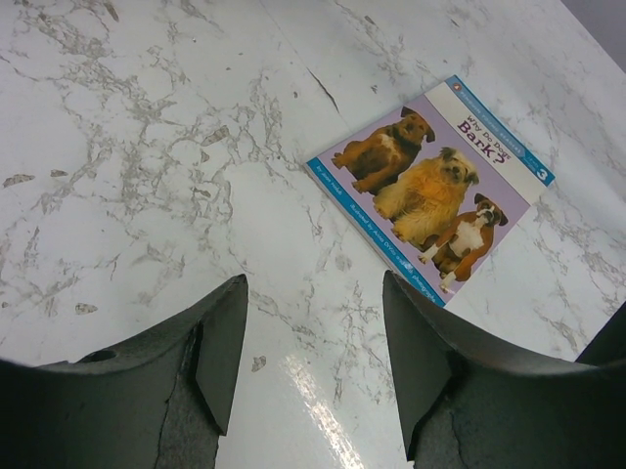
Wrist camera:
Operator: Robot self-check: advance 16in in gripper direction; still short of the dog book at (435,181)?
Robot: no
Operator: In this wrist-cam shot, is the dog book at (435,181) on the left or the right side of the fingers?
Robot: right
